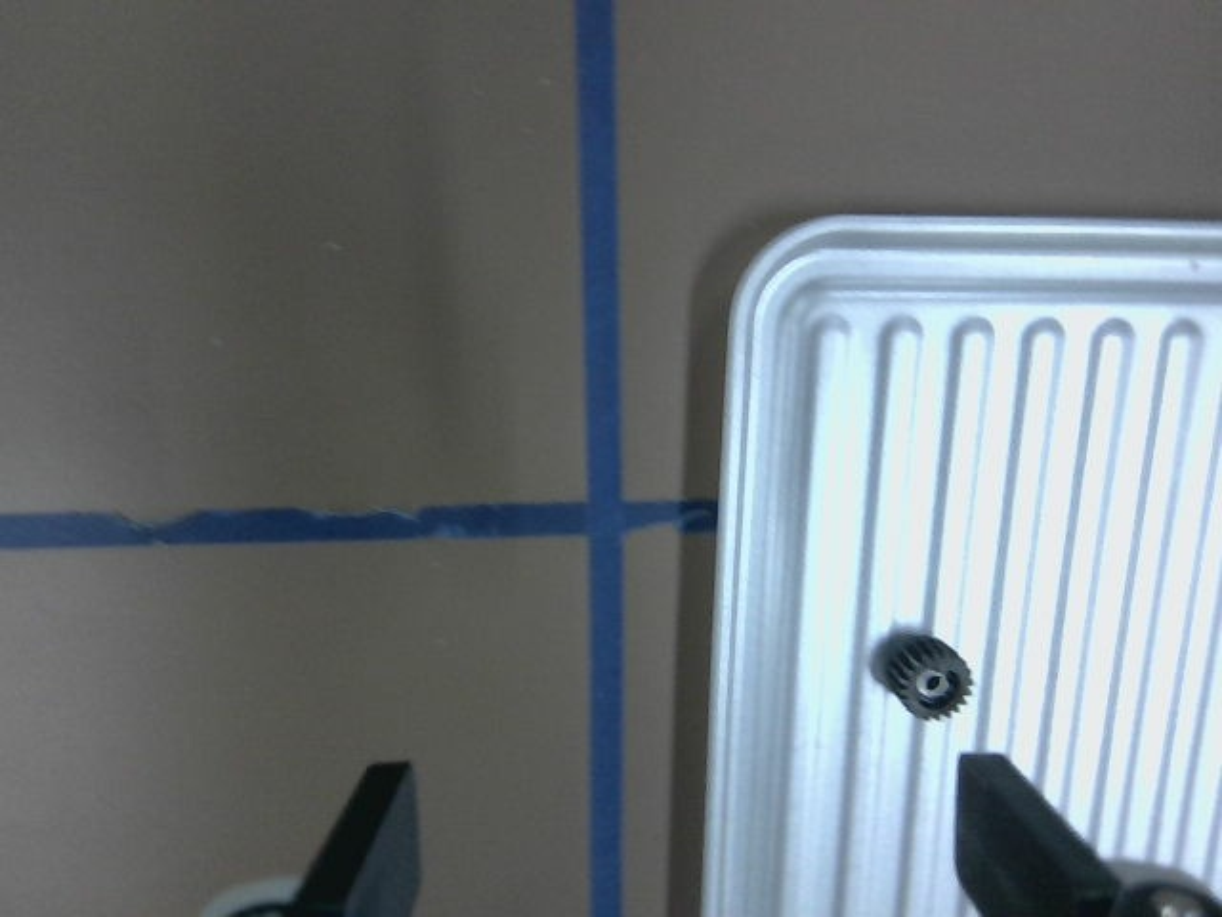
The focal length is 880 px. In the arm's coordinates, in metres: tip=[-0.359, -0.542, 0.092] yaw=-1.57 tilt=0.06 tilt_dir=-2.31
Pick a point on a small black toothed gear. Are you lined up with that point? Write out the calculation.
Small black toothed gear: pixel (923, 673)
Where the gripper would land: (643, 617)
Offset right in the picture ≈ 0.078 m
Offset up in the picture ≈ -0.015 m
Picture right, in the arm's axes = (cos(yaw), sin(yaw)) = (cos(-1.57), sin(-1.57)) = (0.001, -1.000)
Picture up, in the arm's axes = (-sin(yaw), cos(yaw)) = (1.000, 0.001)
Move = offset right × picture right + offset up × picture up = 0.078 × (0.001, -1.000) + (-0.015) × (1.000, 0.001) = (-0.015, -0.078) m
Target = tip + move = (-0.359, -0.542) + (-0.015, -0.078) = (-0.374, -0.620) m
Distance to move = √((-0.015)² + (-0.078)²) = 0.079 m
Lined up (within 0.02 m)? 0.079 ≥ 0.02, so no
